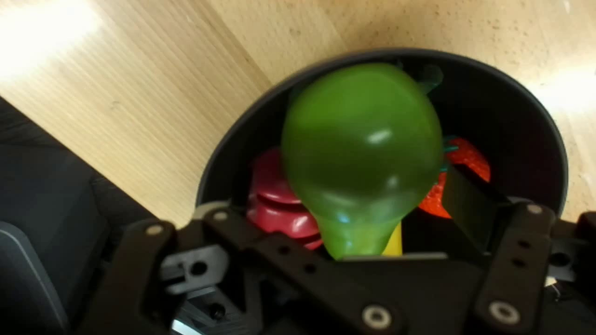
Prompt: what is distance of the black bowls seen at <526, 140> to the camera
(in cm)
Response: From the lens, the black bowls seen at <526, 140> is about 14.9 cm away.

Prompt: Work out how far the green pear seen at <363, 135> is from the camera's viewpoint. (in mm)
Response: The green pear seen at <363, 135> is at a depth of 117 mm.

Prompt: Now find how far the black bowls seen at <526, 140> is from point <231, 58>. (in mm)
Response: Between point <231, 58> and the black bowls seen at <526, 140>, the distance is 146 mm.

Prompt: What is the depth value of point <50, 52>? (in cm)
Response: Point <50, 52> has a depth from the camera of 17.9 cm.

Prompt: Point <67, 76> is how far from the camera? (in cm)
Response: Point <67, 76> sits 18.5 cm from the camera.

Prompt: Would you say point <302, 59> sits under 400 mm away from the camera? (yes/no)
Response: yes

